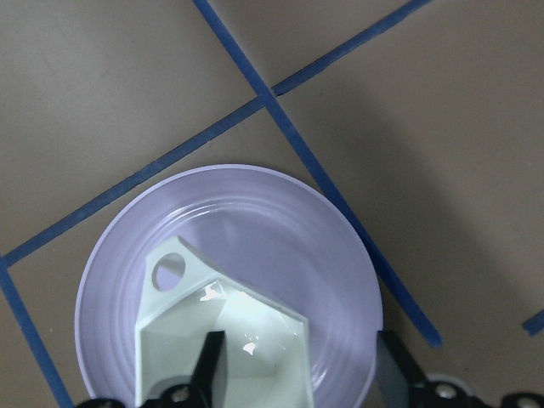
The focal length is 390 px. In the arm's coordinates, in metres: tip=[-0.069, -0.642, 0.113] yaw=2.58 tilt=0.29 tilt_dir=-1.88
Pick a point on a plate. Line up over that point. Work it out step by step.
Plate: at (273, 233)
Where the gripper would land: (304, 336)
Offset right in the image ≈ -0.021 m
Offset up in the image ≈ 0.058 m
Image right, in the arm's axes = (cos(yaw), sin(yaw)) = (cos(2.58), sin(2.58)) = (-0.846, 0.533)
Image up, in the arm's axes = (-sin(yaw), cos(yaw)) = (-0.533, -0.846)
Move = offset right × image right + offset up × image up = -0.021 × (-0.846, 0.533) + 0.058 × (-0.533, -0.846) = (-0.013, -0.060) m
New position = tip + move = (-0.069, -0.642) + (-0.013, -0.060) = (-0.082, -0.702) m
Length of the move = √((-0.013)² + (-0.060)²) = 0.061 m
Lined up already (within 0.02 m)? 0.061 ≥ 0.02, so no
